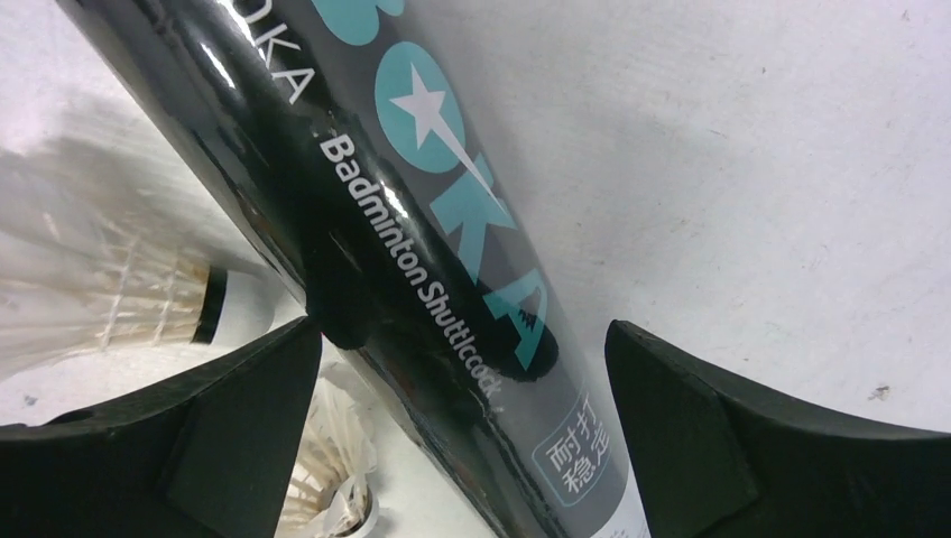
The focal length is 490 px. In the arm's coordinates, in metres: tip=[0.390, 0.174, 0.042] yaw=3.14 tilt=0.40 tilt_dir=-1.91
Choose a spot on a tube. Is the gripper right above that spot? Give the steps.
Tube: pixel (295, 94)
Where the gripper would land: (461, 327)
Offset right in the image ≈ -0.034 m
Offset up in the image ≈ 0.072 m
Image right, in the arm's axes = (cos(yaw), sin(yaw)) = (cos(3.14), sin(3.14)) = (-1.000, 0.002)
Image up, in the arm's axes = (-sin(yaw), cos(yaw)) = (-0.002, -1.000)
Move = offset right · image right + offset up · image up = -0.034 · (-1.000, 0.002) + 0.072 · (-0.002, -1.000) = (0.034, -0.072) m
Target = tip + move = (0.390, 0.174) + (0.034, -0.072) = (0.424, 0.102) m
Distance to move = √(0.034² + (-0.072)²) = 0.080 m
Lined up (within 0.02 m)? 0.080 ≥ 0.02, so no
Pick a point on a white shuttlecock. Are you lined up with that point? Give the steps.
White shuttlecock: pixel (103, 290)
Where the gripper would land: (461, 327)
Offset right in the image ≈ -0.098 m
Offset up in the image ≈ 0.019 m
Image right, in the arm's axes = (cos(yaw), sin(yaw)) = (cos(3.14), sin(3.14)) = (-1.000, 0.002)
Image up, in the arm's axes = (-sin(yaw), cos(yaw)) = (-0.002, -1.000)
Move = offset right · image right + offset up · image up = -0.098 · (-1.000, 0.002) + 0.019 · (-0.002, -1.000) = (0.098, -0.019) m
Target = tip + move = (0.390, 0.174) + (0.098, -0.019) = (0.488, 0.155) m
Distance to move = √(0.098² + (-0.019)²) = 0.100 m
Lined up (within 0.02 m)? 0.100 ≥ 0.02, so no
